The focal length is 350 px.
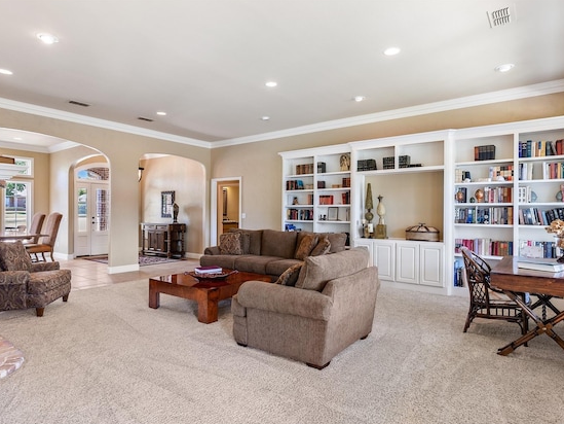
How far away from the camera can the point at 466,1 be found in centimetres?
289

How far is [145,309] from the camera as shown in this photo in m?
4.43

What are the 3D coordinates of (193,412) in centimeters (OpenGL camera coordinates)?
(-55, -124, -215)

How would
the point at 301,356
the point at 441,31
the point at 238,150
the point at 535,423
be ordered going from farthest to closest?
the point at 238,150 > the point at 441,31 > the point at 301,356 > the point at 535,423

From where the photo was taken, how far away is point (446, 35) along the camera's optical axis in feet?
11.2

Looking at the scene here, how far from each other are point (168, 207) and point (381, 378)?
861cm

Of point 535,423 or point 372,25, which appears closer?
point 535,423

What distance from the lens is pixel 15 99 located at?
17.8 ft

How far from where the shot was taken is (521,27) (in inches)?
130

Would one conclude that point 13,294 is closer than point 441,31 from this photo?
No

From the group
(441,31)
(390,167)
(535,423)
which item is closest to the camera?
(535,423)

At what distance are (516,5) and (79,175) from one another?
9.92 meters

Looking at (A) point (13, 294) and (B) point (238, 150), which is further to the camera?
(B) point (238, 150)

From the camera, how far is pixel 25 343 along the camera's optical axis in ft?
10.7

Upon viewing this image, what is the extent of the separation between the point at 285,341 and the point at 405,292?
10.2 feet

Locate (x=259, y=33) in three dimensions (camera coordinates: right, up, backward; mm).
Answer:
(-219, 1720, -3389)

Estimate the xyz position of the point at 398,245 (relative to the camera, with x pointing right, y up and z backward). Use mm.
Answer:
(1869, -539, -5637)

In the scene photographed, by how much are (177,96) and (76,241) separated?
20.5 ft

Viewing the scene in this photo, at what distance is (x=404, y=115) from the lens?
596cm

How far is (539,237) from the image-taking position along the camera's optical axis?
4.87 meters

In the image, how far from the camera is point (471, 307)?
3615mm

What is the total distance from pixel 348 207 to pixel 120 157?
4.65 metres

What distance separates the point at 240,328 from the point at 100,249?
8.30 m
